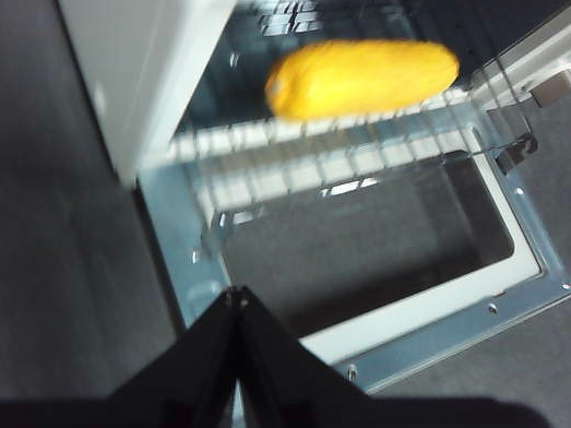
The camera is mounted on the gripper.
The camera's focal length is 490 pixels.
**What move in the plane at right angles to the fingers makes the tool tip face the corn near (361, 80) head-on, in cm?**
right: 6.6 / up: 4.0

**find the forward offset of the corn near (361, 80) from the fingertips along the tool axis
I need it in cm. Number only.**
16.8

